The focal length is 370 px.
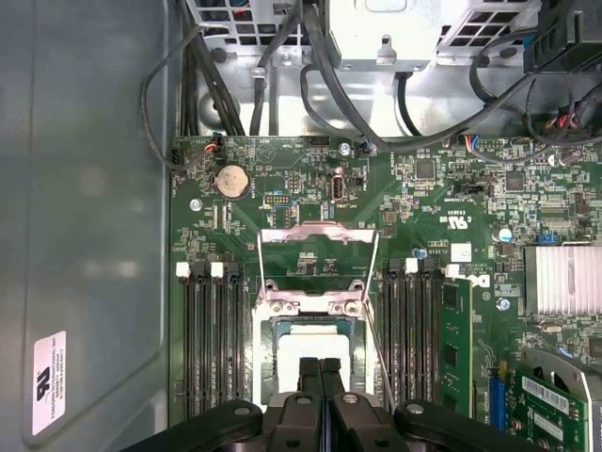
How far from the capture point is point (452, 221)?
0.778 ft

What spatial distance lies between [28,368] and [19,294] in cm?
2.4

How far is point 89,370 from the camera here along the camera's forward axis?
14.9 centimetres

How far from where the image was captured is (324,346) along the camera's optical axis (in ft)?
0.736

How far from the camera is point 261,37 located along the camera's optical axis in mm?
237

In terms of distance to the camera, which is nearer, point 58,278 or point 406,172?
point 58,278

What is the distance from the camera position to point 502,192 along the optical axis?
23.8 cm

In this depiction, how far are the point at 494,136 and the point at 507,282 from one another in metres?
0.095

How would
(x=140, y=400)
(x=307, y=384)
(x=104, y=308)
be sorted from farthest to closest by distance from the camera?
(x=140, y=400) > (x=104, y=308) > (x=307, y=384)

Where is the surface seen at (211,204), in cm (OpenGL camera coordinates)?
(-5.5, 1.6, -23.7)

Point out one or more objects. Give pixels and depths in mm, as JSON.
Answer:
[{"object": "thin silvery windowed cpu cover", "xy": [319, 233], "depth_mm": 232}]

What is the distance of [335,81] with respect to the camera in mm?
176

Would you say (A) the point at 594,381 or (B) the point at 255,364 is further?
(B) the point at 255,364

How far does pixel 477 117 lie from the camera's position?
0.741 ft

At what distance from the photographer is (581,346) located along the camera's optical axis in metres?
0.234

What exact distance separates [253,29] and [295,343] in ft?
0.634

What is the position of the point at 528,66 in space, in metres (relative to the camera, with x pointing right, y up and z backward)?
(0.121, 0.086, -0.194)

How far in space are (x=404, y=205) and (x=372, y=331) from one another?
8.1 centimetres
